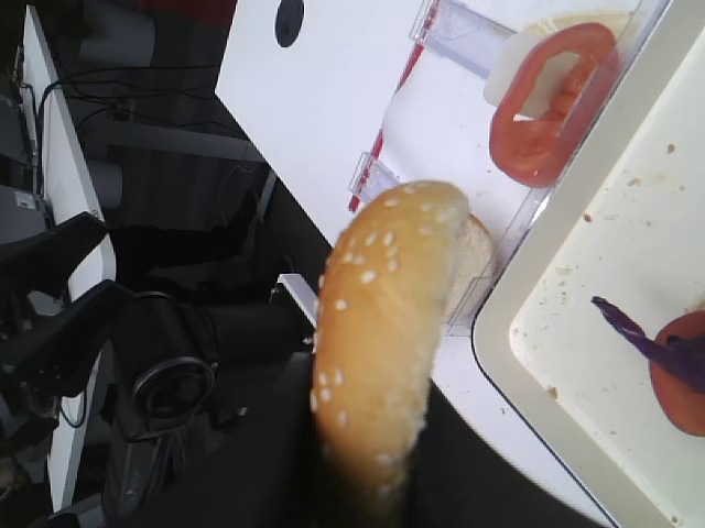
Estimate depth: point (368, 354). I need it in centimetres.
7.7 cm.
Measure how far point (144, 420) and point (35, 411) are from each other. I need it in centimetres.
11.2 cm.
From this vantage point, how far off is point (525, 460) (centimetres)?
33.5 cm.
How far would I have to move to get from point (193, 243) to point (42, 285) in a straight line (centimetres)?
168.4 cm.
Give me the direct distance from point (368, 354) to point (525, 460). I need it in centimetres.
30.2 cm.
Point (35, 411): less than 70 cm from camera? Return a boolean.
True
Depth to point (144, 420), please. I need it in centimetres.
41.2 cm.
From where the camera stands, is point (42, 285) or point (221, 153) closer?
Point (42, 285).
